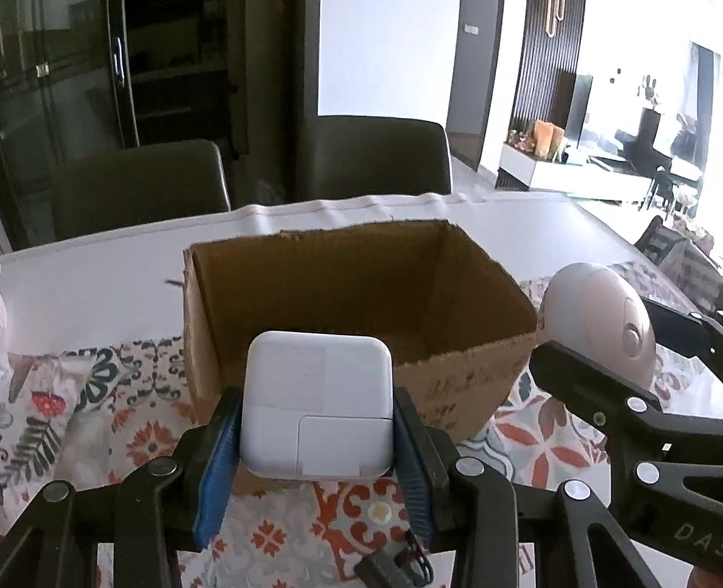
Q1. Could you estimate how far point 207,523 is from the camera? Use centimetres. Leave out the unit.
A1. 6.3

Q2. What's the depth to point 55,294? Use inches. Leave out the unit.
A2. 16.3

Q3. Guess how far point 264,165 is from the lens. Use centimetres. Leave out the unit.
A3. 161.1

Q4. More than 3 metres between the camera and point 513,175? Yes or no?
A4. no

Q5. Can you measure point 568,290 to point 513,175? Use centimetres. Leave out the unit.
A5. 280.7

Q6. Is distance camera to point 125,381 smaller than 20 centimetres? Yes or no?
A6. no

